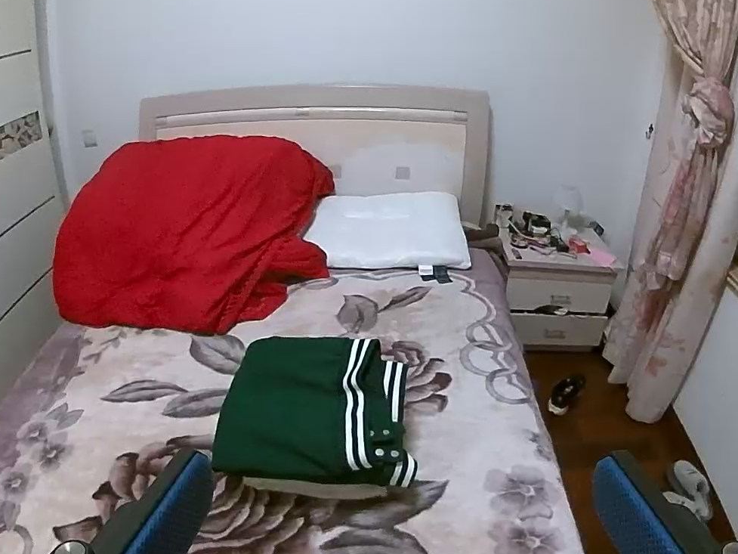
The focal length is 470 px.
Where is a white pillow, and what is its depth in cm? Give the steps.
Pixel: (395, 228)
Edges: (306, 231), (462, 229)
Size in the image = √((462 - 306)² + (231 - 229)²) = 156 px
Actual size ≈ 60.6 cm
Distance from the camera = focal length · actual size / size in the image = 470 · 60.6 / 156 = 182.6 cm
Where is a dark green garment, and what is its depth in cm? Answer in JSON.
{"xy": [311, 409], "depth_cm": 95.4}
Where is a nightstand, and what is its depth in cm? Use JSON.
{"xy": [571, 283], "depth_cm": 184.7}
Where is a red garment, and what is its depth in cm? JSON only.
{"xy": [185, 231], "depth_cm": 132.1}
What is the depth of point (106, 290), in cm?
125.5
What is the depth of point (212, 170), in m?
1.428
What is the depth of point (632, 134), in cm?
165.3
